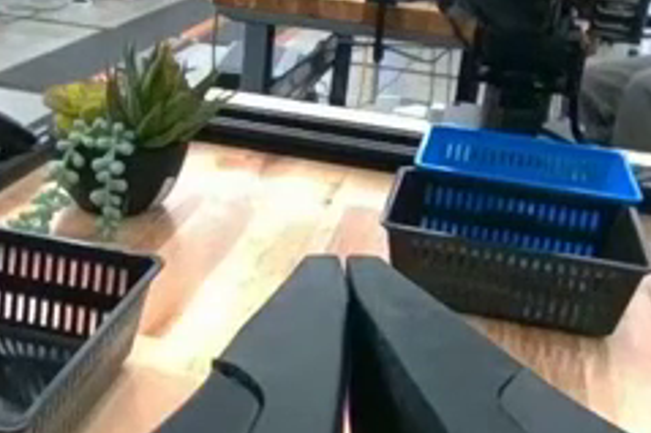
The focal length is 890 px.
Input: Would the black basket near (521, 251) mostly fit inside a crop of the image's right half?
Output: Yes.
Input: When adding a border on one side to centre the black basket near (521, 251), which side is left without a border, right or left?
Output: Left.
